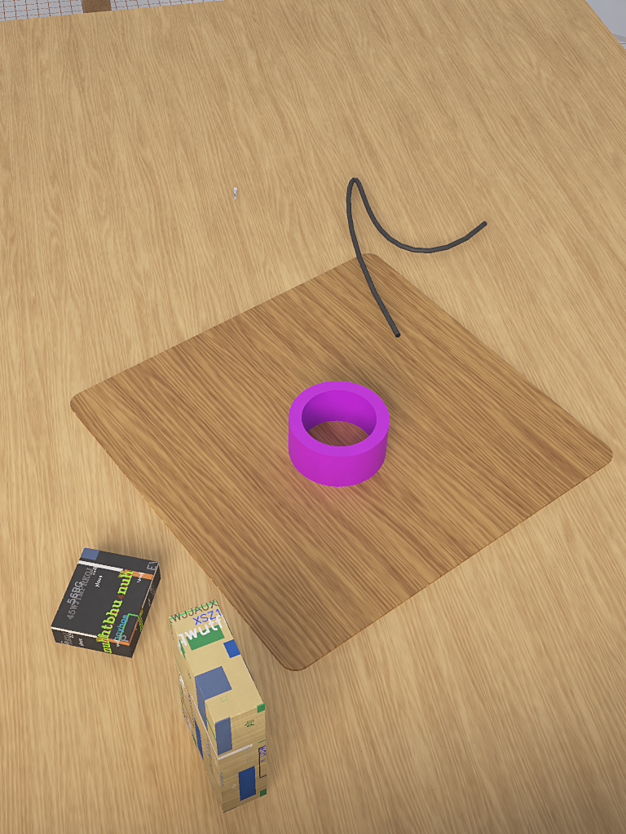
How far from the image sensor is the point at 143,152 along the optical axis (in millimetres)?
1474

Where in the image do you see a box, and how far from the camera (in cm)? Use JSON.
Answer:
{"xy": [220, 704], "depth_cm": 76.8}

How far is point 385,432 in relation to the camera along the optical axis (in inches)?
42.66

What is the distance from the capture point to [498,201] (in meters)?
1.42

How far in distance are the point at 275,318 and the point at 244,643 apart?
0.42 meters

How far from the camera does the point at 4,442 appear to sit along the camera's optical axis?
1130 mm

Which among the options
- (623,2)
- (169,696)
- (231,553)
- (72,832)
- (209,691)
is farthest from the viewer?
(623,2)

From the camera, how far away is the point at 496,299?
1.29m

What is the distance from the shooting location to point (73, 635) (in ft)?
3.15

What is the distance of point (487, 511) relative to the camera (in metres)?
1.08

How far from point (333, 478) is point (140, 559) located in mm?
211

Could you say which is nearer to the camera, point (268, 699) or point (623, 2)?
point (268, 699)

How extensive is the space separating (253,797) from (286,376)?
18.69 inches

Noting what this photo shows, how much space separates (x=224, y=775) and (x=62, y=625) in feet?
0.72

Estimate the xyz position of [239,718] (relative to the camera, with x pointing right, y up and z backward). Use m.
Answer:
(-0.052, -0.213, -0.769)

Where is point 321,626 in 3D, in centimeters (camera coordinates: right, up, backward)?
(0.8, -19.1, -99.0)

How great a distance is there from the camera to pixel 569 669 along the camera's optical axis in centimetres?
97.0

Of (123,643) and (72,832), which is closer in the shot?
(72,832)
